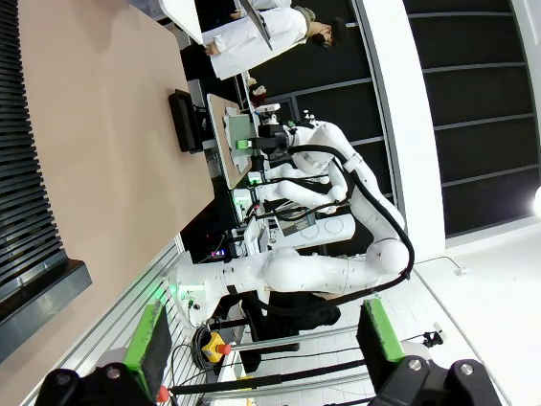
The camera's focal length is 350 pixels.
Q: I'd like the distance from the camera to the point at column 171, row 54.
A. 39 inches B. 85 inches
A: A. 39 inches
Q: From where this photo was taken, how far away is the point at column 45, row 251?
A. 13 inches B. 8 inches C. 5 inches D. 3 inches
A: A. 13 inches
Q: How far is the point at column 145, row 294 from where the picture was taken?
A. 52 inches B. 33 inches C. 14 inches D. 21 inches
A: B. 33 inches
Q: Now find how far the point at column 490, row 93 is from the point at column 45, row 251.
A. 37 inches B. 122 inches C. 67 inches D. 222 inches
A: D. 222 inches
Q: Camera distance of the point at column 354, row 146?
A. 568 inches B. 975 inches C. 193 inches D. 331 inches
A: C. 193 inches
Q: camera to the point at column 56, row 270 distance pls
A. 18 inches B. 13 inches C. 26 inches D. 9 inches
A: B. 13 inches
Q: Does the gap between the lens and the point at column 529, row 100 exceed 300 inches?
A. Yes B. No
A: B. No
